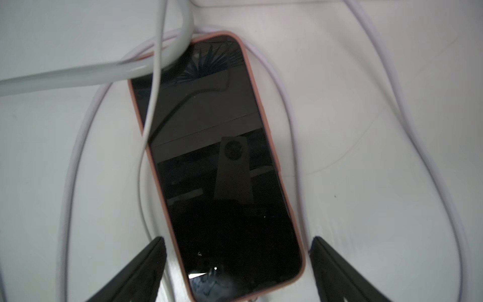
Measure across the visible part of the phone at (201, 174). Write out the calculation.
True size: about 7.4 cm
Opposite edges: (157, 187), (275, 153)
Size in the image = sqrt((275 - 157)^2 + (187 - 153)^2) = 123 px
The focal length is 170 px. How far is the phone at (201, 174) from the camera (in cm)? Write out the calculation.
Depth = focal length * true size / size in the image = 170 * 7.4 / 123 = 10.2 cm
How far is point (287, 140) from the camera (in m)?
0.115
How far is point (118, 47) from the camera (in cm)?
11.3
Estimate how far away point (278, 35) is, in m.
0.116
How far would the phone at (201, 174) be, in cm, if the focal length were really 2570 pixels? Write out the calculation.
Depth = focal length * true size / size in the image = 2570 * 7.4 / 123 = 154.6 cm
